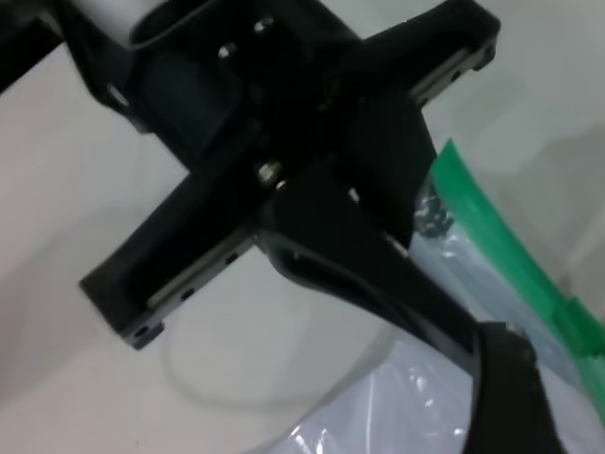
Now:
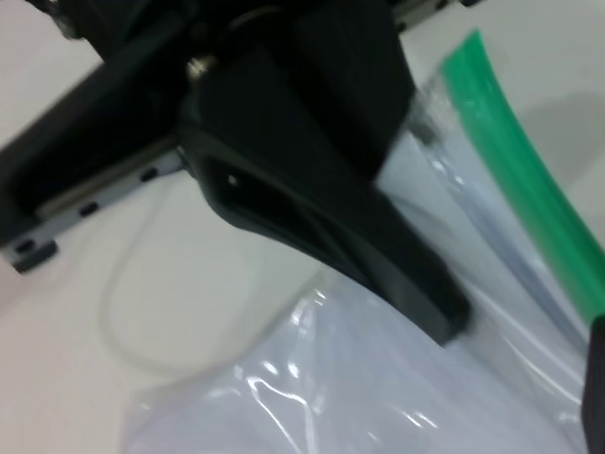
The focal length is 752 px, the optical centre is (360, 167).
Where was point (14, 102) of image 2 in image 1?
[96, 147]
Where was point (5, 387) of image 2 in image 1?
[105, 404]
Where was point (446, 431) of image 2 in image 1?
hidden
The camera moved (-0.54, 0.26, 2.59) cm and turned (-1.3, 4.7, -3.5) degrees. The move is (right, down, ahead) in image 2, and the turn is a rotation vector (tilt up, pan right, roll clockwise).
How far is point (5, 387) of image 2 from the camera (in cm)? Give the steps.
Same point in image 1: (105, 404)
Lens distortion: small
Corrected for the turn = (105, 404) rotated by (1.3, -4.7, 3.5) degrees = (22, 375)
Parallax in x = 22 - 5 = 17 px
Pixels from centre = 22 - 360 = -338 px
Depth = (focal length * move right - pixels from centre * move ahead) / parallax = (752 * (-0.54) - (-338) * 2.59) / 17 = (-406.08 - (-875.42)) / 17 = 469.34 / 17 = 27.6 cm
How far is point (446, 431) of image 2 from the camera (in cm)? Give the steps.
Same point in image 1: hidden, so can't triangulate
Depth by eye ≈ 20.2 cm
